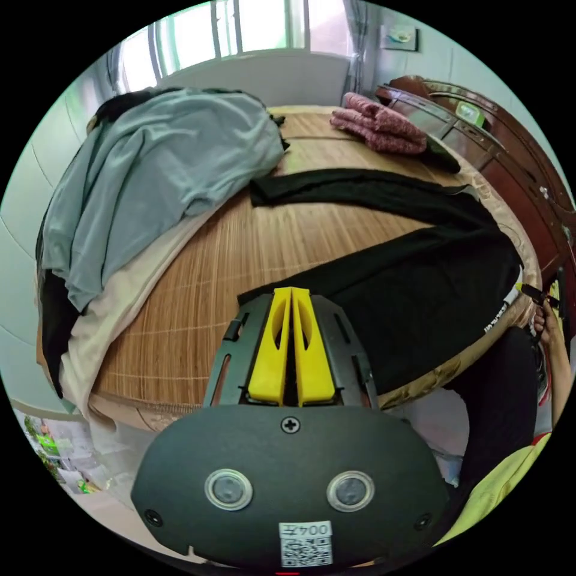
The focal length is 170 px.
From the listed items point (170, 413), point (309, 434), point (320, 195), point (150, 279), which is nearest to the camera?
point (309, 434)

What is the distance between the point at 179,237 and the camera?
27.5 cm

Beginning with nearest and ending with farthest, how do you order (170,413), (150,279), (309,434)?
(309,434)
(170,413)
(150,279)

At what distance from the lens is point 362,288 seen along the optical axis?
0.231 meters

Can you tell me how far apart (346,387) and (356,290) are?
0.188 metres

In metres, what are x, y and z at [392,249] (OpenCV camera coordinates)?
(0.179, -0.078, 0.259)

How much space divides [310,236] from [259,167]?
240mm

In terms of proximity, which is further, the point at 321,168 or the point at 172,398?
the point at 321,168

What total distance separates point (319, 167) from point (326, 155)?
95mm

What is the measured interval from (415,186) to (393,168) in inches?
4.72

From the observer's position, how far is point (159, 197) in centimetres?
24.8

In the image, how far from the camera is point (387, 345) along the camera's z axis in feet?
0.642

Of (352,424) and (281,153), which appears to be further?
(281,153)

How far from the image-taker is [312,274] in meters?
0.246

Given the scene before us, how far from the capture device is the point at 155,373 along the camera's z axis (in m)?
0.187

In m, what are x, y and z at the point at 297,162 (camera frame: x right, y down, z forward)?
(0.023, -0.379, 0.403)

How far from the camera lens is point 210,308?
23.2cm

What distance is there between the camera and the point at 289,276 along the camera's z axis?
0.250 m

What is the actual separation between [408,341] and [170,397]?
1.122ft

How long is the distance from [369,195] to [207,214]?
1.193 feet

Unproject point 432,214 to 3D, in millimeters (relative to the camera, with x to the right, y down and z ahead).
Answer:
(356, -197, 304)

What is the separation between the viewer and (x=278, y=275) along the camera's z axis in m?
0.251

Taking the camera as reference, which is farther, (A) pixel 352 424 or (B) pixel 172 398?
(B) pixel 172 398
